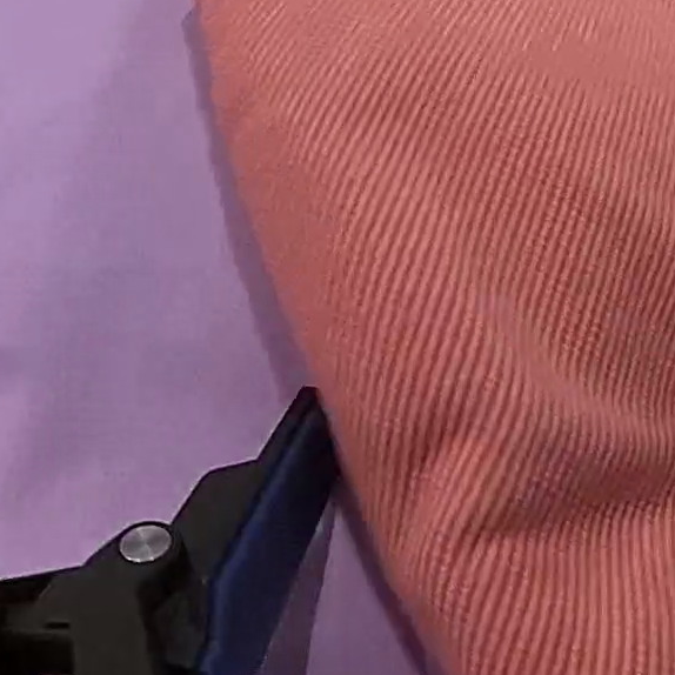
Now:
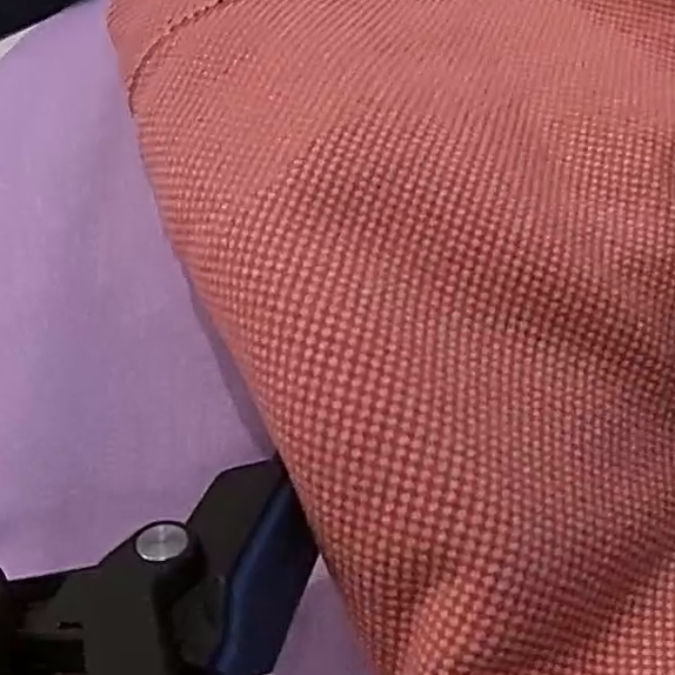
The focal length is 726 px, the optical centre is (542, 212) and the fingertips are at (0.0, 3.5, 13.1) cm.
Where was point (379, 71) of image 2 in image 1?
out of view
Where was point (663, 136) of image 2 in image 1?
out of view
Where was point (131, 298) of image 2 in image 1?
[153, 165]
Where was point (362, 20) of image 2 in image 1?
out of view
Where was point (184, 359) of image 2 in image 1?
[201, 227]
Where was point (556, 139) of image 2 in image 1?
[598, 79]
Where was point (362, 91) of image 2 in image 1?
[424, 7]
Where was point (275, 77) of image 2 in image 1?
out of view
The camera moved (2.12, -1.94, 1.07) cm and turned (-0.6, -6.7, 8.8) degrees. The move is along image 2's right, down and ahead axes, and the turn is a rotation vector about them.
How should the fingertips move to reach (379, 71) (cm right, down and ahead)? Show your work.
Match in image 1: out of view, so can't triangulate
Depth: about 12.3 cm
Right of the camera = (x - centre x) * depth / focal length = (379 - 542) * 12.3 / 726 = -2.8 cm
Down from the camera = (y - centre y) * depth / focal length = (71 - 212) * 12.3 / 726 = -2.4 cm
From the fingertips = (right, down, depth) - fingertips = (-2.8, -2.4, 12.3) - (0.0, 3.5, 13.1) = (-2.8, -5.9, -0.8) cm
Between the fingers? no
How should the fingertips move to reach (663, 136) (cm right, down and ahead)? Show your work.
Match in image 1: out of view, so can't triangulate
Depth: about 12.5 cm
Right of the camera = (x - centre x) * depth / focal length = (663 - 542) * 12.5 / 726 = 2.1 cm
Down from the camera = (y - centre y) * depth / focal length = (136 - 212) * 12.5 / 726 = -1.3 cm
From the fingertips = (right, down, depth) - fingertips = (2.1, -1.3, 12.5) - (0.0, 3.5, 13.1) = (2.1, -4.8, -0.6) cm
Between the fingers? no
